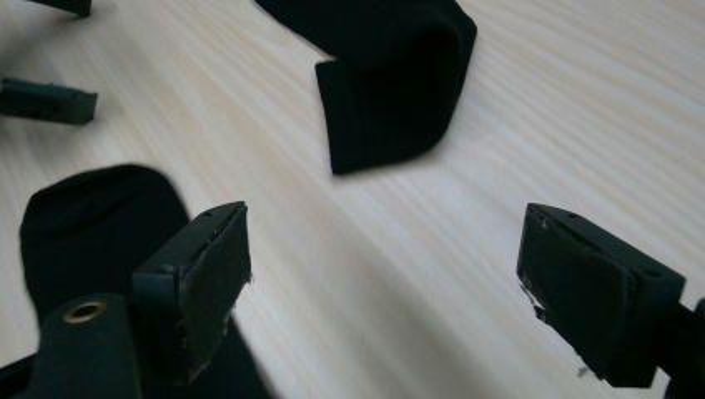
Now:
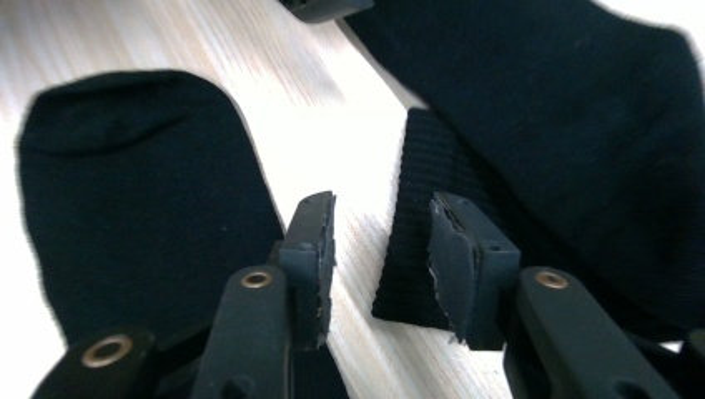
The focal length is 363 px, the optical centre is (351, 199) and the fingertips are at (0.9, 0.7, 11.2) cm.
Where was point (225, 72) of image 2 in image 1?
[164, 160]
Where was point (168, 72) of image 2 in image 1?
[120, 166]
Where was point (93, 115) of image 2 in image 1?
[72, 202]
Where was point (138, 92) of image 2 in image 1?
[102, 182]
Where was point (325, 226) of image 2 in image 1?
[208, 244]
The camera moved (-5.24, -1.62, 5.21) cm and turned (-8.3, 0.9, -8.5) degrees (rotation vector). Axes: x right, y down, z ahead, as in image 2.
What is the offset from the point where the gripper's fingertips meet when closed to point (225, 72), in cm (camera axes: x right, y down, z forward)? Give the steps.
In image 1: (164, 160)
Lens distortion: small
Corrected for the turn = (164, 160) rotated by (8.3, -0.9, 8.5) degrees = (163, 76)
Parallax in x = 163 - 225 = -62 px
Pixels from centre = 163 - 351 = -188 px
Depth = (focal length * move right - pixels from centre * move ahead) / parallax = (363 * (-5.24) - (-188) * 5.21) / (-62) = (-1902.12 - (-979.48)) / (-62) = -922.64 / (-62) = 14.9 cm
Right of the camera = (x - centre x) * depth / focal length = (225 - 351) * 14.9 / 363 = -5.2 cm
Down from the camera = (y - centre y) * depth / focal length = (72 - 199) * 14.9 / 363 = -5.2 cm
Offset = (right, down, depth) - fingertips = (-5.2, -5.2, 14.9) - (0.9, 0.7, 11.2) = (-6.1, -5.9, 3.7) cm
Between the fingers? no
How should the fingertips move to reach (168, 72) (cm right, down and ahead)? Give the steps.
In image 1: (120, 166)
Lens distortion: small
Corrected for the turn = (120, 166) rotated by (8.3, -0.9, 8.5) degrees = (116, 75)
Parallax in x = 116 - 168 = -52 px
Pixels from centre = 116 - 351 = -235 px
Depth = (focal length * move right - pixels from centre * move ahead) / parallax = (363 * (-5.24) - (-235) * 5.21) / (-52) = (-1902.12 - (-1224.35)) / (-52) = -677.77 / (-52) = 13.0 cm
Right of the camera = (x - centre x) * depth / focal length = (168 - 351) * 13.0 / 363 = -6.6 cm
Down from the camera = (y - centre y) * depth / focal length = (72 - 199) * 13.0 / 363 = -4.5 cm
Offset = (right, down, depth) - fingertips = (-6.6, -4.5, 13.0) - (0.9, 0.7, 11.2) = (-7.5, -5.2, 1.8) cm
Between the fingers? no
